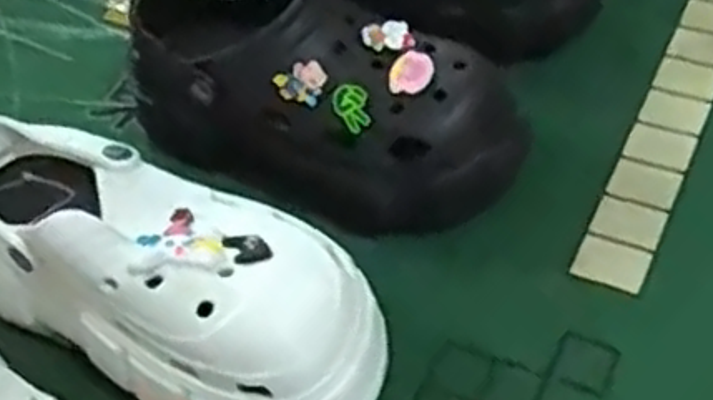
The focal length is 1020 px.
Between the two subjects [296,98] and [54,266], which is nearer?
[54,266]

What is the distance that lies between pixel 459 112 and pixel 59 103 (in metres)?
0.283

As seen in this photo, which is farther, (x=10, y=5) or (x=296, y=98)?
(x=10, y=5)

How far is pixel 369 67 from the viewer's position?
0.560 meters

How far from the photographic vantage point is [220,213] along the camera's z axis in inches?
20.71

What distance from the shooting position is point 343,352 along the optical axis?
1.496 feet

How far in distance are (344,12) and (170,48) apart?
11.2 centimetres

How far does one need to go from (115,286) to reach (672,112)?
0.353m

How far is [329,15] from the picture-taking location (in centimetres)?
56.6

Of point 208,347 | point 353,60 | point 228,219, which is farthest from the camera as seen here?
point 353,60

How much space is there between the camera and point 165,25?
0.606 meters

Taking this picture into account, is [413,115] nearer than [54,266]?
No

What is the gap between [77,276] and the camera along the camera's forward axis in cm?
47.6

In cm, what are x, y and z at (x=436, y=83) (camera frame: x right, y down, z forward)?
(4.3, -6.3, 55.3)

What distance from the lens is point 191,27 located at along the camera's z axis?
60.5 centimetres

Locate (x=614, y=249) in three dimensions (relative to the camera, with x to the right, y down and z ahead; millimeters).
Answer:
(143, 28, 561)

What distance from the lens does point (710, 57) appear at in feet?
2.134

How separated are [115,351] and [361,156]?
6.80 inches

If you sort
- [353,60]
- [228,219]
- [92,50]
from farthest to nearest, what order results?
1. [92,50]
2. [353,60]
3. [228,219]

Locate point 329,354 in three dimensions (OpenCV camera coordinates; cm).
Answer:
(-1.2, 6.9, 45.2)

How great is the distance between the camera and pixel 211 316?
1.490 ft

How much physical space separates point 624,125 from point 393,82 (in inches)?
6.20

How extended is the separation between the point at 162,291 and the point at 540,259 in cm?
21.7
